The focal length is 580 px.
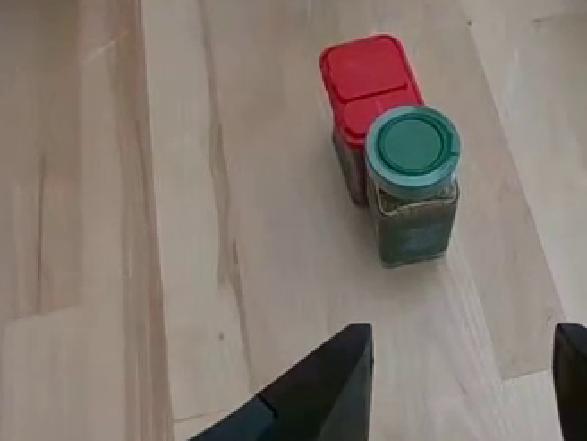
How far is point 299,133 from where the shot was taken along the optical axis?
1.319 ft

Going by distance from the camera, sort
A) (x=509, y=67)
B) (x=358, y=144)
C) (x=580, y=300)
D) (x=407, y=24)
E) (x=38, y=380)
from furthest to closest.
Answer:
(x=407, y=24) → (x=509, y=67) → (x=38, y=380) → (x=580, y=300) → (x=358, y=144)

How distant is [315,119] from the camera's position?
1.328 feet

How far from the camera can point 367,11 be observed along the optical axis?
1.433ft

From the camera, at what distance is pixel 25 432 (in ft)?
1.15

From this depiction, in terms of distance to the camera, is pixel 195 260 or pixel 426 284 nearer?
pixel 426 284

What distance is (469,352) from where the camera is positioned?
1.066ft

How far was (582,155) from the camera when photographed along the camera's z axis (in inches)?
14.30

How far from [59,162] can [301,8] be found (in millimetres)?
201

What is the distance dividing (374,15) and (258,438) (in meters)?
0.41

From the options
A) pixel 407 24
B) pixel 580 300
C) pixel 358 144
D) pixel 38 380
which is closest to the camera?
pixel 358 144

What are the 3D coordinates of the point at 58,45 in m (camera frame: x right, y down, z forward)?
(-0.165, -0.125, 0.461)

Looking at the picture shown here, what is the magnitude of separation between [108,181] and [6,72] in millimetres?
123

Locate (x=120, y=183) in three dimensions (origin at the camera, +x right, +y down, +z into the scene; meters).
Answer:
(-0.109, -0.023, 0.406)

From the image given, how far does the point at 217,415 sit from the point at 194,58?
0.25 meters

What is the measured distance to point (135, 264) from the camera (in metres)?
0.38

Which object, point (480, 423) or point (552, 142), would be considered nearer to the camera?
point (480, 423)

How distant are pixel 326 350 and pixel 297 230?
284 mm

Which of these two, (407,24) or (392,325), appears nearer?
(392,325)

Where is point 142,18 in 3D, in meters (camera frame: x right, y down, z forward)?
(-0.107, -0.148, 0.462)

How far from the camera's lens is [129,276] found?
379 millimetres

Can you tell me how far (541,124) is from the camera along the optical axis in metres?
0.38

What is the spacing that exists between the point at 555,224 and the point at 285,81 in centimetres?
21.1
